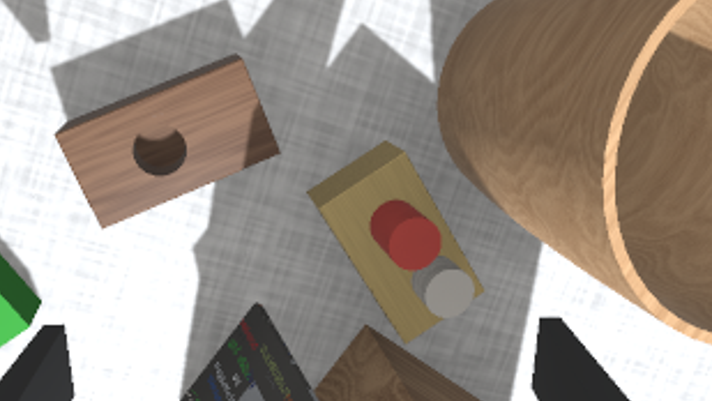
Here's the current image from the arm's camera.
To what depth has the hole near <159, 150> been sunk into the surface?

1.4 cm

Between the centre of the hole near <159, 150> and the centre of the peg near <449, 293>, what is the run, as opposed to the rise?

11.1 cm

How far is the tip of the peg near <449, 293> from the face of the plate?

1.4 cm

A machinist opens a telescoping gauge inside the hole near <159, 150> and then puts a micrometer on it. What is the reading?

1.7 cm

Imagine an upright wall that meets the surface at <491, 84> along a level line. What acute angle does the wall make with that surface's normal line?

87°

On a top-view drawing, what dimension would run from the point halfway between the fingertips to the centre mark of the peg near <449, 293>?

7.1 cm

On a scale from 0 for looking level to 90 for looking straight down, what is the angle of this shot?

68°

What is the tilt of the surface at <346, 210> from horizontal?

1°

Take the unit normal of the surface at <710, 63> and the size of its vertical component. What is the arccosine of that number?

86°

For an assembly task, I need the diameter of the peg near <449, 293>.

1.8 cm

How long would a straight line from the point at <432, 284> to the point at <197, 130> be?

9.7 cm

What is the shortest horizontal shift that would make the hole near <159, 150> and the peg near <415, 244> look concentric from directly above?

8.7 cm

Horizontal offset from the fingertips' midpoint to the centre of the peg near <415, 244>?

5.0 cm

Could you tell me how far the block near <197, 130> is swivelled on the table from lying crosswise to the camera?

20°

